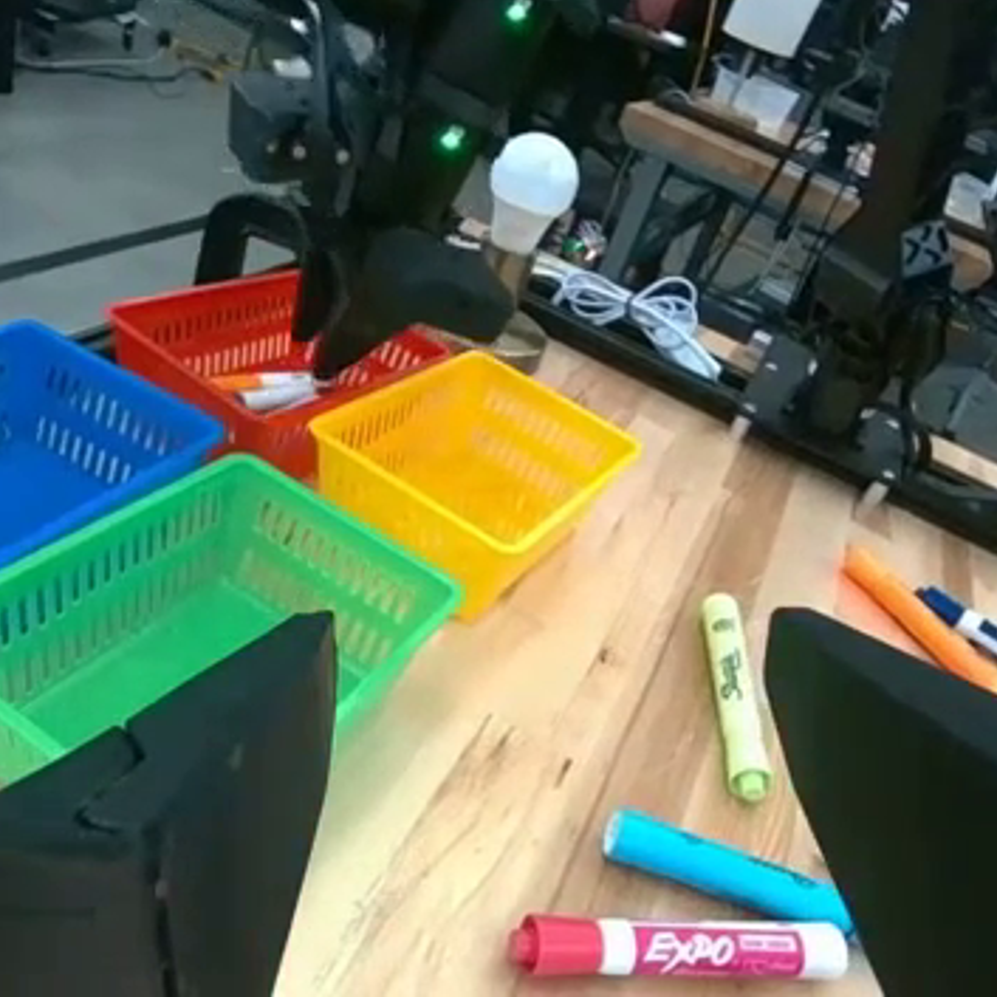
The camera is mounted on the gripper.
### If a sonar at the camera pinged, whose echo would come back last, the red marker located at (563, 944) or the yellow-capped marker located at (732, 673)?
the yellow-capped marker

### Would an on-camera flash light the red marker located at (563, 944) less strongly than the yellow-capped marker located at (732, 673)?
no

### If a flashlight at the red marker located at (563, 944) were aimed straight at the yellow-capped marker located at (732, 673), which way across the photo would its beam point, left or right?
right

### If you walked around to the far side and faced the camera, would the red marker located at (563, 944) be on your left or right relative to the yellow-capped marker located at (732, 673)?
right

